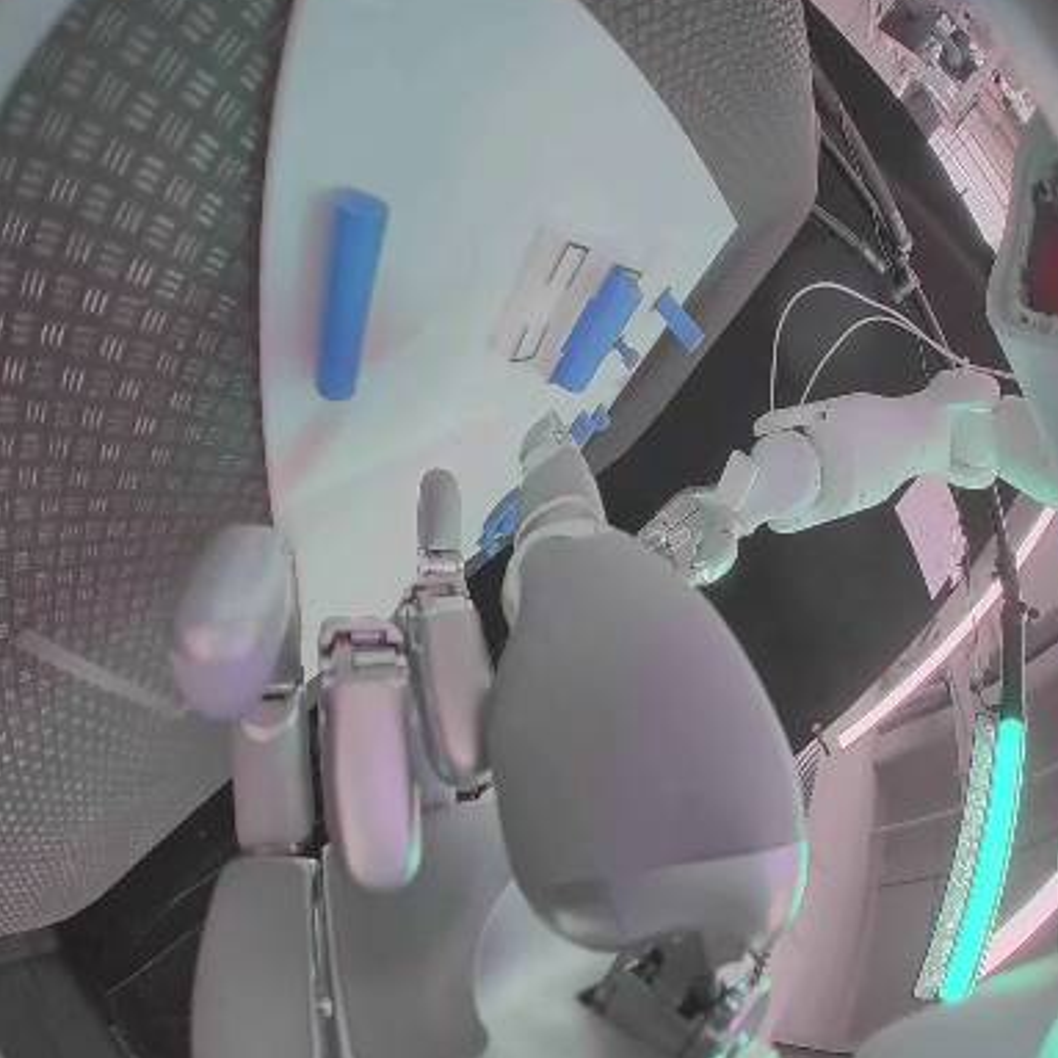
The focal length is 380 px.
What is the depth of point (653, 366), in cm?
42.5
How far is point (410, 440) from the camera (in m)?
0.188
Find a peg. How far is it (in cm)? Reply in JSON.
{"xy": [352, 288], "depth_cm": 8.2}
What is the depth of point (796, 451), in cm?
30.9
